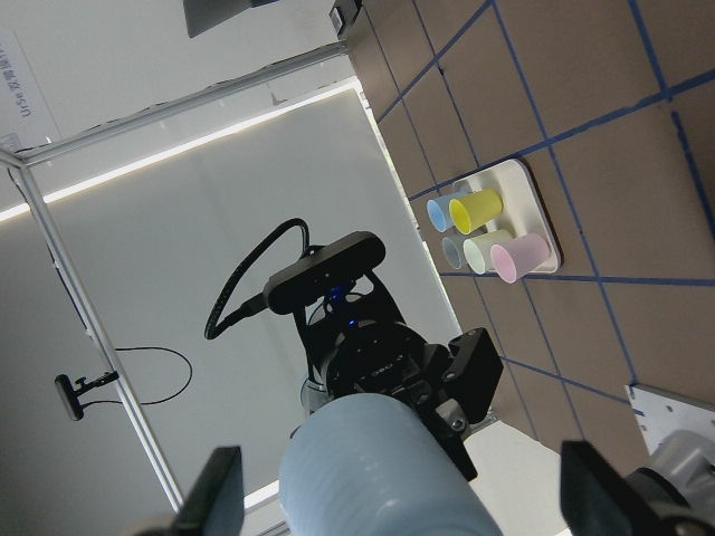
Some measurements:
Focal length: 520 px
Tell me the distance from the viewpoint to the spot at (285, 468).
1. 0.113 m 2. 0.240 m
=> 2.
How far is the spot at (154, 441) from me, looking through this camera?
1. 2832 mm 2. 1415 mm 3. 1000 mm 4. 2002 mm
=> 2.
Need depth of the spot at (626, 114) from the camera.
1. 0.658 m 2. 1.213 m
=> 1.
